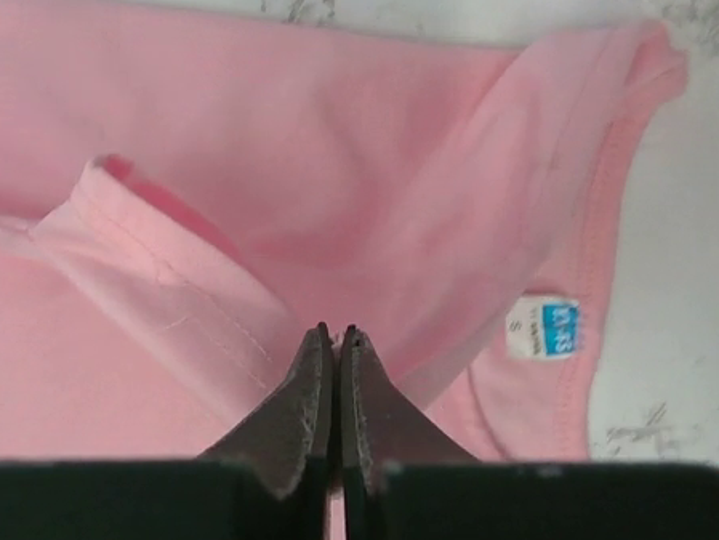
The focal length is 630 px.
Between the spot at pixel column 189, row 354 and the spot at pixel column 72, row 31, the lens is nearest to the spot at pixel column 189, row 354.
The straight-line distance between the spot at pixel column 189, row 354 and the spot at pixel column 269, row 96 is 116 mm.
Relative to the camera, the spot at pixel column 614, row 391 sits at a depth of 247 mm.
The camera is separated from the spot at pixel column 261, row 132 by 255 mm.
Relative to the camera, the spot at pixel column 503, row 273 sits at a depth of 222 mm.
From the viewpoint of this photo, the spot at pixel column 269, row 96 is 254 mm away.
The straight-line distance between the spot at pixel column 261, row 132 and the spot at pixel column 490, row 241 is 103 mm.
